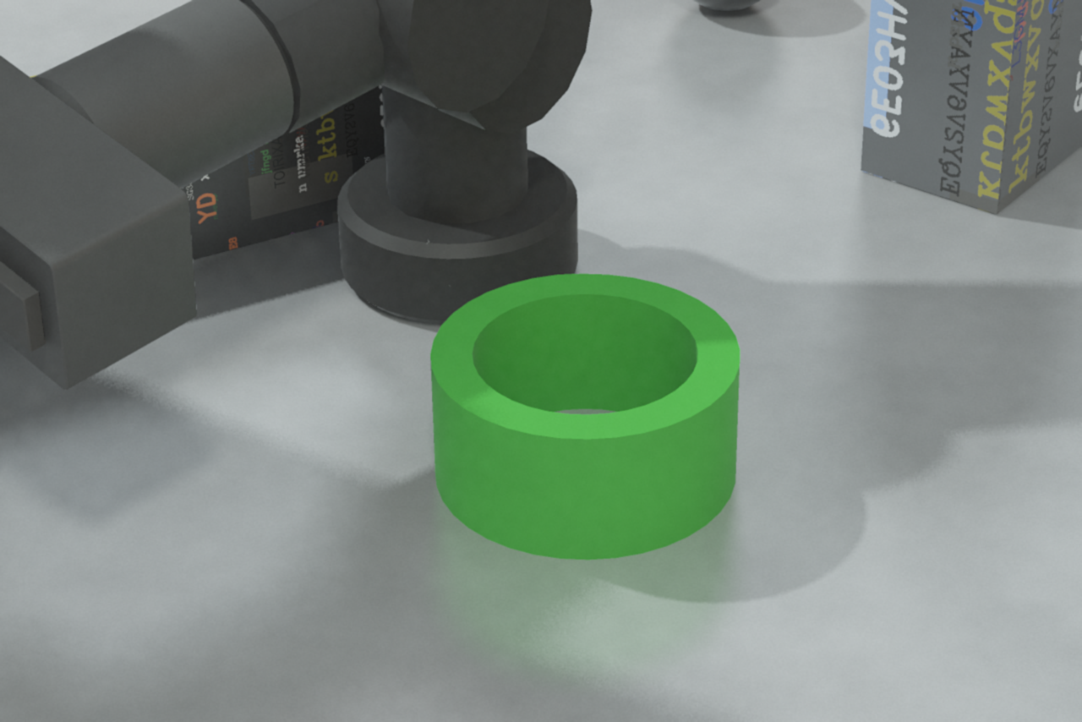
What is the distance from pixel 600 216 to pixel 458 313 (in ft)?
0.552

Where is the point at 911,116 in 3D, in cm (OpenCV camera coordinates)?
(15.0, -9.9, 105.4)

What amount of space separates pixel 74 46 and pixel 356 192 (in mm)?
253

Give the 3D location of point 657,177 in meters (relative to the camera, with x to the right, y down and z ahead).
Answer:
(0.048, -0.076, 1.081)

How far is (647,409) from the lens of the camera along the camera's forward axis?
84.7 cm

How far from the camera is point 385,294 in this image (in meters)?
0.983

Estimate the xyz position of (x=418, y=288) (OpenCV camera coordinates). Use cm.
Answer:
(-4.6, -2.7, 97.4)

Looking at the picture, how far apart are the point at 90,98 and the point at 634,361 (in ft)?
0.713

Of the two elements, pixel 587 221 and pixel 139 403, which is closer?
pixel 139 403

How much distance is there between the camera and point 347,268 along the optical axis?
100.0cm

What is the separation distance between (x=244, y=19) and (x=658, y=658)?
24.7 centimetres

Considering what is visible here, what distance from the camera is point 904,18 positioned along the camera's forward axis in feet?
3.396

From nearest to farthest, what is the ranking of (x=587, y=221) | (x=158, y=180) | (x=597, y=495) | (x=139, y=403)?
1. (x=158, y=180)
2. (x=597, y=495)
3. (x=139, y=403)
4. (x=587, y=221)

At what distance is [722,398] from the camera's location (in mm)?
855

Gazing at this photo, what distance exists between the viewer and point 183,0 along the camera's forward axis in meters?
1.235

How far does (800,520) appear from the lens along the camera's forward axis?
34.49 inches

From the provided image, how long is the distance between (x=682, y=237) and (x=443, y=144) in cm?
12.4

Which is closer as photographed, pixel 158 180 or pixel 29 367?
pixel 158 180

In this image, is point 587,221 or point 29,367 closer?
point 29,367

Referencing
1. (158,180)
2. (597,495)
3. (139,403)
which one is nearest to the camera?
(158,180)

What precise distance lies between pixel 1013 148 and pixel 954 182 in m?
0.028

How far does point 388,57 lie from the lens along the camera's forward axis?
34.78 inches

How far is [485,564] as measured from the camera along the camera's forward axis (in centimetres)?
85.7
